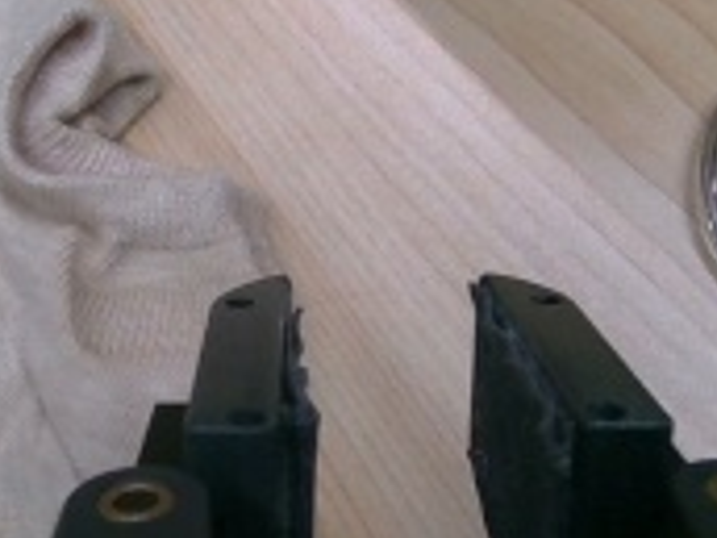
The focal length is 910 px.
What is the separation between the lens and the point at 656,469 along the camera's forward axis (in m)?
0.071

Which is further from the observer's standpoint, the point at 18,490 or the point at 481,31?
the point at 481,31

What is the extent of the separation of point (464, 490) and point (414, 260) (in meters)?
0.042

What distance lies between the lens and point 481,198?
0.568 feet

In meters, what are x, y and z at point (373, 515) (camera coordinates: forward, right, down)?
(0.152, 0.002, 0.041)

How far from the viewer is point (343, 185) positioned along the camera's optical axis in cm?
17.3

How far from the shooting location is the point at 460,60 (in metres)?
0.184

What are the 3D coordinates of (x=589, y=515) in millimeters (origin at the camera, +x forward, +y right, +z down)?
(71, 18, 19)

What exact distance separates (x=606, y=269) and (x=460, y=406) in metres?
0.038

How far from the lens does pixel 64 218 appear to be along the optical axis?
16.8 centimetres

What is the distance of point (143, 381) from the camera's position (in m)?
0.157

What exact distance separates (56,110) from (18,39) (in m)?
0.019

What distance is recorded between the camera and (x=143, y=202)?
169 millimetres

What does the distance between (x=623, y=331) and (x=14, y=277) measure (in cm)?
11.1

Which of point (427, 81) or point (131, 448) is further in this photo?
point (427, 81)

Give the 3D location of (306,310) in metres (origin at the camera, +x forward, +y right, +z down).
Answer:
(0.164, -0.010, 0.008)

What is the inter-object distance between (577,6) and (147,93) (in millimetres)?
89

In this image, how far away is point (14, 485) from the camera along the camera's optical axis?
150 mm

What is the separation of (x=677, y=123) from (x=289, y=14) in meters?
0.080

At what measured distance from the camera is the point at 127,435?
15.4cm
